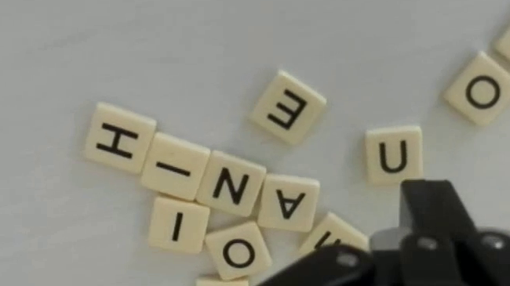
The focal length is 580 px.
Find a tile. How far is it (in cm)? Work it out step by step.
Position in the image: (122, 130)
Endpoints: (89, 128), (147, 148)
Span in the image = √((147 − 89)² + (148 − 128)²) = 61 px
Physical span ≈ 1.8 cm
Depth = focal length × physical span ÷ span in the image = 580 × 1.8 ÷ 61 = 17.1 cm
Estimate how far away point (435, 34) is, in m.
0.178
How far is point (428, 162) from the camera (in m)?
0.193
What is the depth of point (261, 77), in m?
0.178
